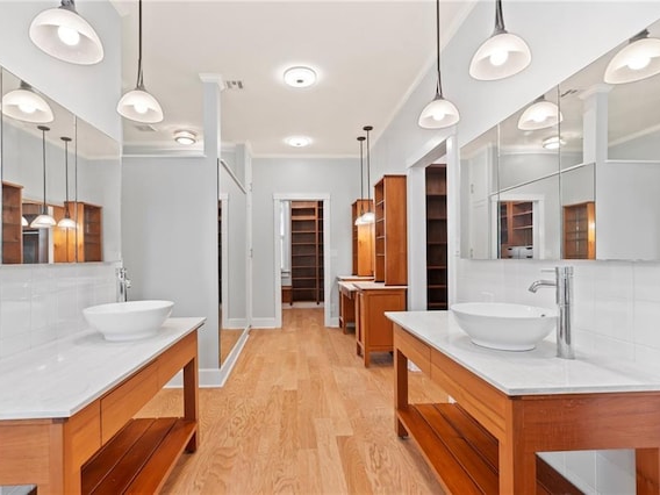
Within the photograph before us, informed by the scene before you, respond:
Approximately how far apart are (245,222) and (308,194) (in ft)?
4.32

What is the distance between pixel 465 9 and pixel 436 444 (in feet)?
8.87

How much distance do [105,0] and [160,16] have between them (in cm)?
35

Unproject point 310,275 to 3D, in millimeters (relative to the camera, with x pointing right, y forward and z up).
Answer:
(-438, 8803, -650)

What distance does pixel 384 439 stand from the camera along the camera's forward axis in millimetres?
2439

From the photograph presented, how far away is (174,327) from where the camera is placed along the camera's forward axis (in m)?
2.15

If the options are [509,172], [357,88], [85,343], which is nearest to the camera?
[85,343]

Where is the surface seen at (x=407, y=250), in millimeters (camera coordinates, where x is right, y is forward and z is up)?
(833, 4155, -31)

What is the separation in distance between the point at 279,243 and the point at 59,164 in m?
4.29

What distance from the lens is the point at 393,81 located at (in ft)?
12.4

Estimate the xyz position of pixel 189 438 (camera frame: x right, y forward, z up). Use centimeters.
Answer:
(-77, 212, -105)

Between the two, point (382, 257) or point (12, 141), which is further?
point (382, 257)

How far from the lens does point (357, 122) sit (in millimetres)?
4899

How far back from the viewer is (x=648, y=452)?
48.6 inches

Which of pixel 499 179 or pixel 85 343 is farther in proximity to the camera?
pixel 499 179

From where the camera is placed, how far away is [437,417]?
90.4 inches

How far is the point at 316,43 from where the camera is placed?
3060 millimetres

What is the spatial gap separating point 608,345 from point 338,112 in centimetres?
375

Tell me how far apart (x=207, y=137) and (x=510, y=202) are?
2.68 meters

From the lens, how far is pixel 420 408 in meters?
2.44

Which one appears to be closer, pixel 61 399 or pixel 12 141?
pixel 61 399

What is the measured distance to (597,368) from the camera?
133cm

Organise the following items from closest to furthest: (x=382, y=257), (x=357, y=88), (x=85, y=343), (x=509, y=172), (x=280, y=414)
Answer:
1. (x=85, y=343)
2. (x=509, y=172)
3. (x=280, y=414)
4. (x=357, y=88)
5. (x=382, y=257)
